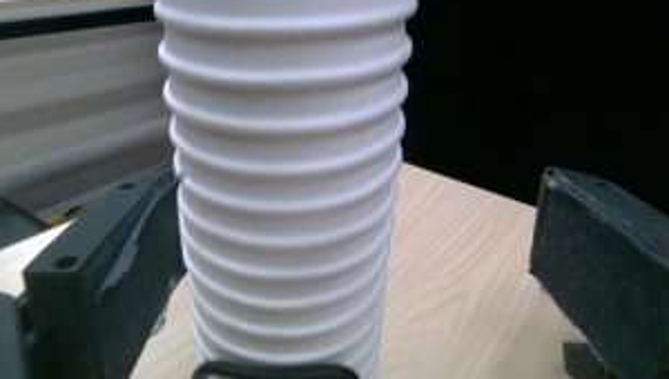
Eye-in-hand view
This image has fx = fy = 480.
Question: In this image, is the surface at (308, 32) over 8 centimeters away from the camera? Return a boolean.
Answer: True

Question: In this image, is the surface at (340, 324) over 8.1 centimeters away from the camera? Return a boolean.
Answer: True

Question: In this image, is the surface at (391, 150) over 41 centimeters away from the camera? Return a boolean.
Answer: False

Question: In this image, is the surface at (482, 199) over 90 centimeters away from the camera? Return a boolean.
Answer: False

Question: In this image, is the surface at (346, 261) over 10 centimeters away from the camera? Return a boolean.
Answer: True

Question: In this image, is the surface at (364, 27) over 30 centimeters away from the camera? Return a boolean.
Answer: False

